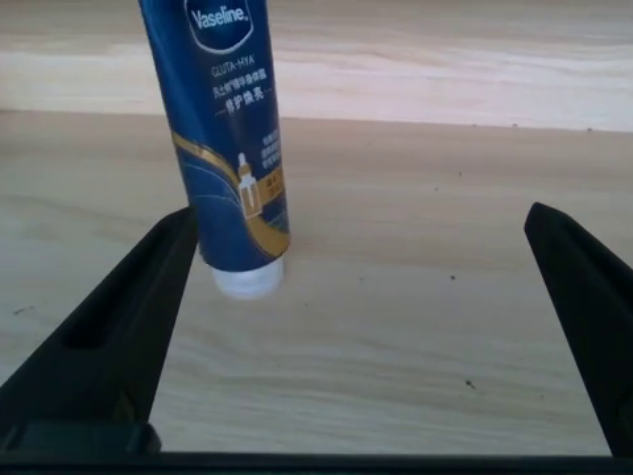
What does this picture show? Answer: A dark blue Vaseline tube with a white cap stands cap-down on a pale wooden surface, between the open black jaws of a gripper.
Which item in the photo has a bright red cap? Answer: None; the cap is white.
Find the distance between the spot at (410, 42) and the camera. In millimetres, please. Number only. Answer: 510
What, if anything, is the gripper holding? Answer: It isn't gripping anything; its jaws are wide open, with the left one right beside the blue tube.
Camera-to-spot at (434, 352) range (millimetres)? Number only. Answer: 259
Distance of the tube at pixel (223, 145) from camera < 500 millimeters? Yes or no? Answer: yes
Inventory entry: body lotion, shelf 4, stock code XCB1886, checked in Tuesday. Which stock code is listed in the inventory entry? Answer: XCB1886
